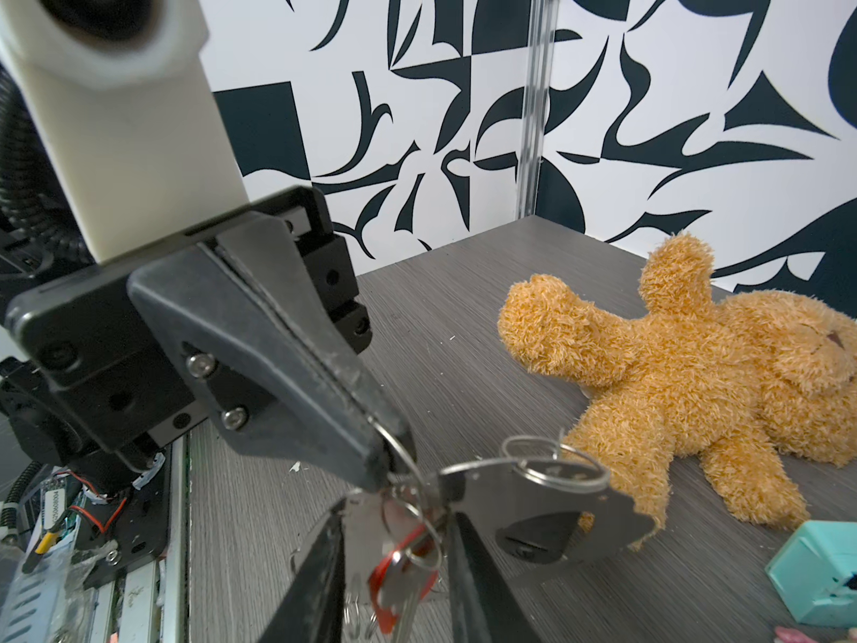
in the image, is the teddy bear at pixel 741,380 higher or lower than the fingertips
The teddy bear at pixel 741,380 is higher in the image.
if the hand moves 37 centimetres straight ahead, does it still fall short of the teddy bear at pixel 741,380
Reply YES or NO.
NO
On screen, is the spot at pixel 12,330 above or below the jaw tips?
The spot at pixel 12,330 appears above the jaw tips in the image.
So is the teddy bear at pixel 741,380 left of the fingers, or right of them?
Measured against the claw, the teddy bear at pixel 741,380 lies right.
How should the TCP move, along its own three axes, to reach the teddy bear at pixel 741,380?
The fingertips will meet the teddy bear at pixel 741,380 after a gripper-frame move of 27.8 centimetres right, 8.0 centimetres down and 17.5 centimetres forward.
